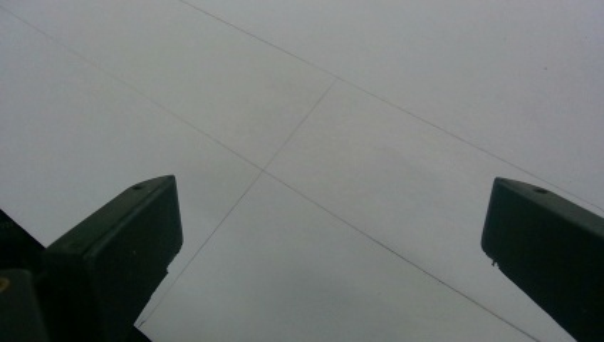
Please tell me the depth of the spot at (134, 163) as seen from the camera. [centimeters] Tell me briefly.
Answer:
Looking through the camera, the spot at (134, 163) is about 20.1 centimetres away.
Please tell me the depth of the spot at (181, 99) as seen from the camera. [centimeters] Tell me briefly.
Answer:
Looking through the camera, the spot at (181, 99) is about 22.4 centimetres away.
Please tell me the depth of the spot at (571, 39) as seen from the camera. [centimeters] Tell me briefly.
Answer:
Looking through the camera, the spot at (571, 39) is about 24.9 centimetres away.
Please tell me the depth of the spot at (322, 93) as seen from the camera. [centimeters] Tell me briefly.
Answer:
Looking through the camera, the spot at (322, 93) is about 22.6 centimetres away.
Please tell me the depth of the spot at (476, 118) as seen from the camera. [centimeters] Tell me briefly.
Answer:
Looking through the camera, the spot at (476, 118) is about 21.6 centimetres away.
